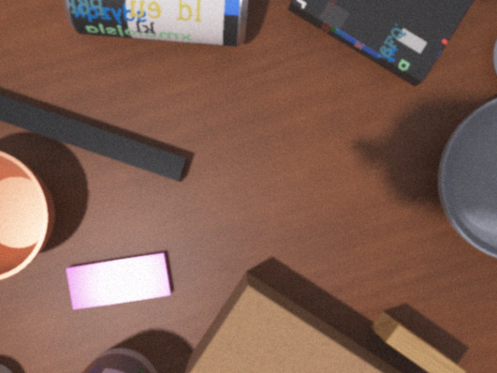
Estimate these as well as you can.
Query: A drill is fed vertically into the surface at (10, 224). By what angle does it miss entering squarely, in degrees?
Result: 0
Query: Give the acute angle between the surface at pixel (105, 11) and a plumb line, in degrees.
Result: 43
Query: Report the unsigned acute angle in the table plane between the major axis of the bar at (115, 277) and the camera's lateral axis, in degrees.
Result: 9
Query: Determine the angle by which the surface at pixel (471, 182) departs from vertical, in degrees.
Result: 90
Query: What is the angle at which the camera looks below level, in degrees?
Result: 88
